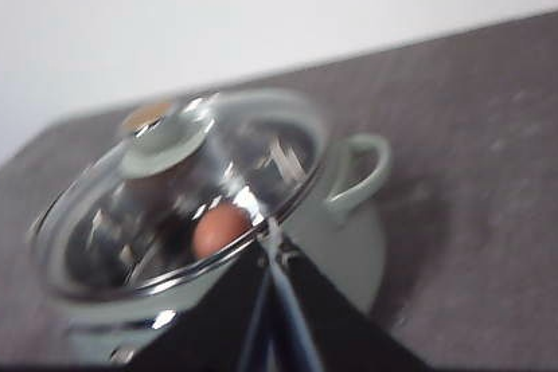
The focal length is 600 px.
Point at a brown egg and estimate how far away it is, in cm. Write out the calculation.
Position in the image: (225, 223)
Edge pixels: (192, 244), (243, 211)
Size in the image = √((243 − 192)² + (244 − 211)²) = 61 px
Real size ≈ 4.7 cm
Depth = focal length × real size / size in the image = 600 × 4.7 / 61 = 46.2 cm
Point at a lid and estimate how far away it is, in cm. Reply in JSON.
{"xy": [227, 156], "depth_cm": 52.6}
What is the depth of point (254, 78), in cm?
92.9
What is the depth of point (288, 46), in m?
0.899
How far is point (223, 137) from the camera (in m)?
0.521
